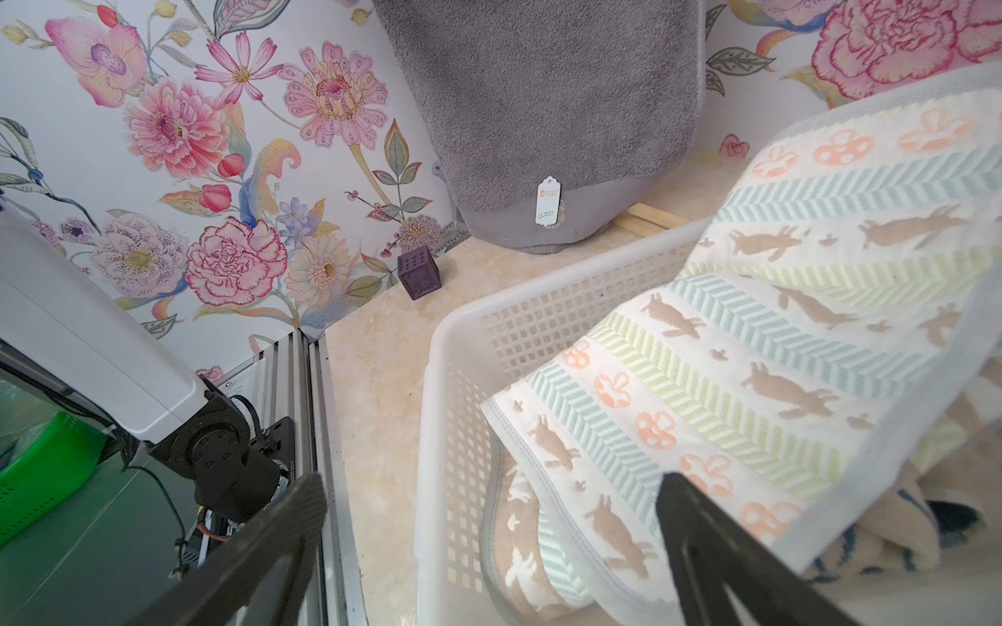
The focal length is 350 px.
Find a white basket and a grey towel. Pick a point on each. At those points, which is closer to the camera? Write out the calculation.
White basket: pixel (506, 333), depth ≈ 36.1 cm
Grey towel: pixel (555, 87), depth ≈ 46.2 cm
Comparison: 36.1 < 46.2
Answer: white basket
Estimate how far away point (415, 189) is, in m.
0.67
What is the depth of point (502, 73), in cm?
47.1
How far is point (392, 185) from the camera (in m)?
0.65
